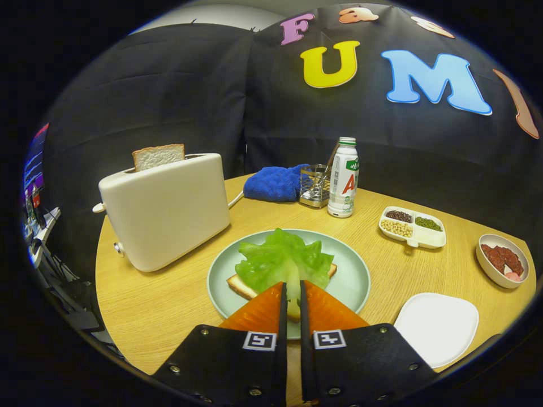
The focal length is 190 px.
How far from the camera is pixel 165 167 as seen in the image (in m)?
0.230

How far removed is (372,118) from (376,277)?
543mm

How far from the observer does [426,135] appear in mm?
354

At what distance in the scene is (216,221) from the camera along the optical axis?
1.151ft

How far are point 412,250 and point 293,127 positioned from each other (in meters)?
0.720

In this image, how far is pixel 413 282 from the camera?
19.7cm

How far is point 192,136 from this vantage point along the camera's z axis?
900 millimetres

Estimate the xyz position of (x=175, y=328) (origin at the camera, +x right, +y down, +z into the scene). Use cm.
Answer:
(-13.3, 17.9, 16.0)

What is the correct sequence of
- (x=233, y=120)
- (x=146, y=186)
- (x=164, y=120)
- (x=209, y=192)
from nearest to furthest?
(x=146, y=186) < (x=209, y=192) < (x=164, y=120) < (x=233, y=120)

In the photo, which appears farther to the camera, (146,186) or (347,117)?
(347,117)

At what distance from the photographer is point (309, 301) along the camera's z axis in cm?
10.6

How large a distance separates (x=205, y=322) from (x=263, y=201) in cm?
40.8

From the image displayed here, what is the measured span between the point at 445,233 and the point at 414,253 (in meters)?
0.151

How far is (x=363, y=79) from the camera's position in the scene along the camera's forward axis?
0.444 metres

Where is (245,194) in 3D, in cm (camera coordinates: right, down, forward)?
(-7.9, -3.3, 56.2)

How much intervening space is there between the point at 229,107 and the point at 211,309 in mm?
1131

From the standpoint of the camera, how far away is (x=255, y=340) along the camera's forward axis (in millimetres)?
60

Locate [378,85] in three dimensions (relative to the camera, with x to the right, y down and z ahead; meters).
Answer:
(0.330, -0.462, 0.411)

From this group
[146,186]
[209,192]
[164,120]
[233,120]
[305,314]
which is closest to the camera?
[305,314]

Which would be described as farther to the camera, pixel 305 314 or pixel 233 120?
pixel 233 120

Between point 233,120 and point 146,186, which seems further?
point 233,120

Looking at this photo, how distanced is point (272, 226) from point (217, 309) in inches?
10.10

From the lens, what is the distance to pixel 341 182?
375 millimetres
